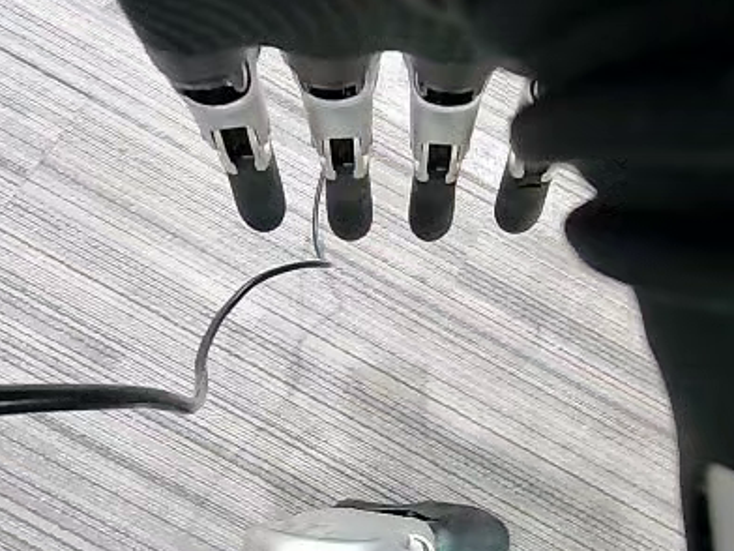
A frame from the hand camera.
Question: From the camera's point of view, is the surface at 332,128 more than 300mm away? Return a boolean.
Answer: False

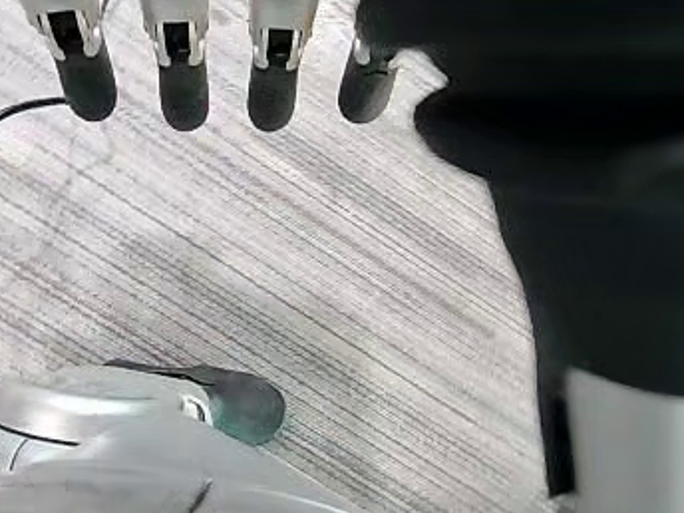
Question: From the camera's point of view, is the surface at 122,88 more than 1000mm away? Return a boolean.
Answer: False

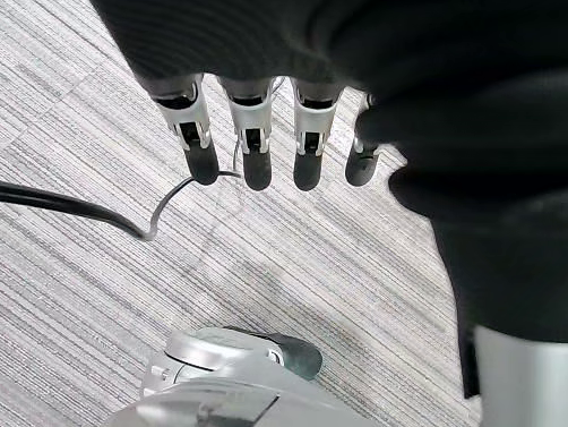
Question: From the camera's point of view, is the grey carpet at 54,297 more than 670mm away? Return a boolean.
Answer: False

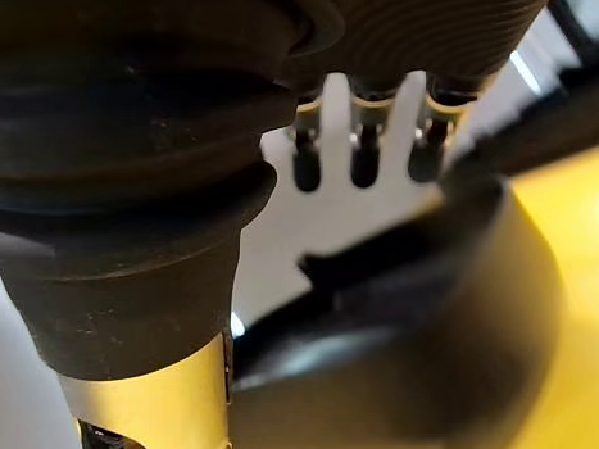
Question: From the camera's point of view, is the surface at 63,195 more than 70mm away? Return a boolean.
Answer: False

